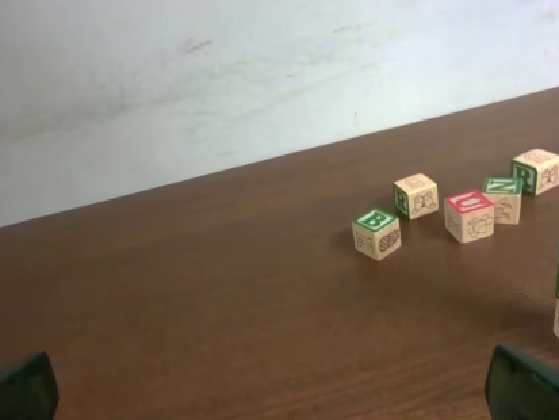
Q: Please report the left/right offset of the green-faced cube near (504, 189) from the gripper. Measure in inches. Return JSON. Count left as positive.
A: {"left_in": -7.8}
Q: Horizontal alignment with the pale block near (416, 190) requires moving which way, left or right? Return JSON.
A: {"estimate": "right"}
